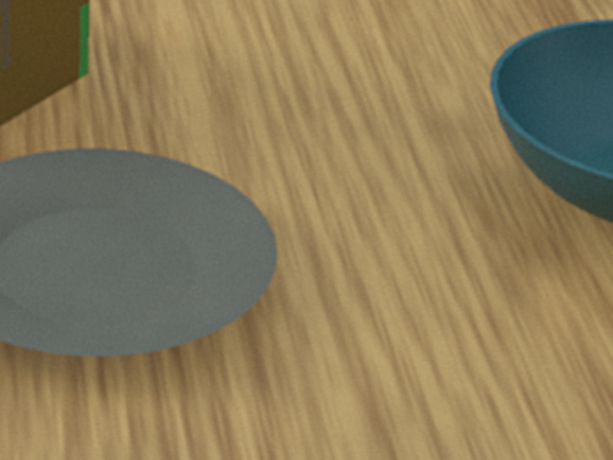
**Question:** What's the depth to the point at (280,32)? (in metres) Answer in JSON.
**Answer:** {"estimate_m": 0.997}

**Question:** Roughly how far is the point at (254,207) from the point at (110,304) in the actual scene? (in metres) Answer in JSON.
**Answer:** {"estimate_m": 0.082}

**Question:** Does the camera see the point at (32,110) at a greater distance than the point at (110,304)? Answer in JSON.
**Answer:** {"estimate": true}

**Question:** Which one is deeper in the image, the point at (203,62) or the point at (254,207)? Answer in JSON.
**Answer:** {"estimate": "point at (203,62)"}

